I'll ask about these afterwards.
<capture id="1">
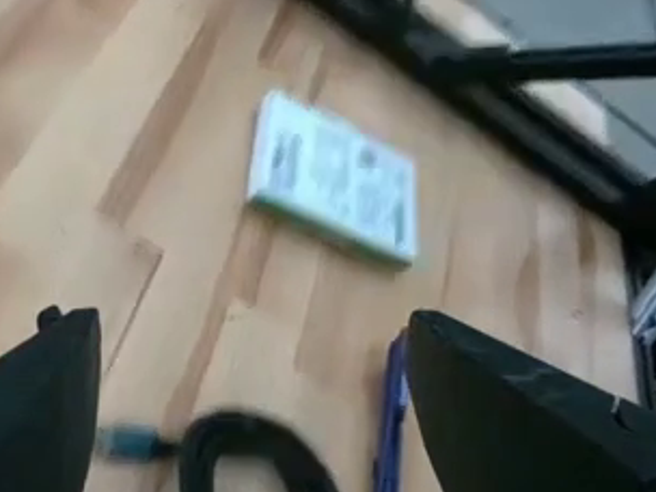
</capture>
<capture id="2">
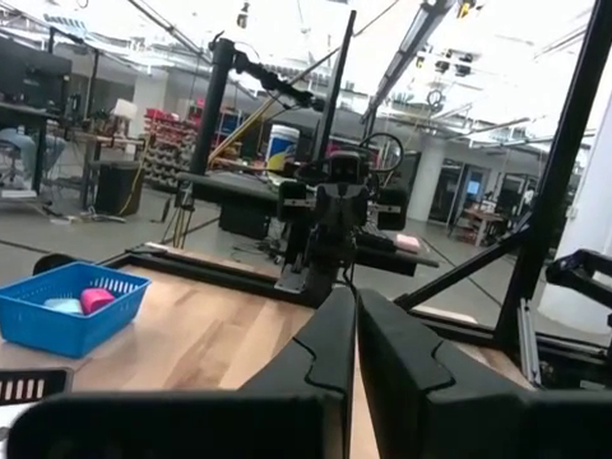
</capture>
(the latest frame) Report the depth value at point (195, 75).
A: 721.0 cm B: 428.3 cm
B: 428.3 cm

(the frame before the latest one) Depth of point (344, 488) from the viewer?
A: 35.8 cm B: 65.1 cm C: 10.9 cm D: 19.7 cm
A: 35.8 cm

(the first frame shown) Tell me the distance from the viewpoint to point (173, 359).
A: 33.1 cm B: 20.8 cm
A: 33.1 cm

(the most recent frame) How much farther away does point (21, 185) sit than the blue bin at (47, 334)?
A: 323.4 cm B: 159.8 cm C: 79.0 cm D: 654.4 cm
A: 323.4 cm

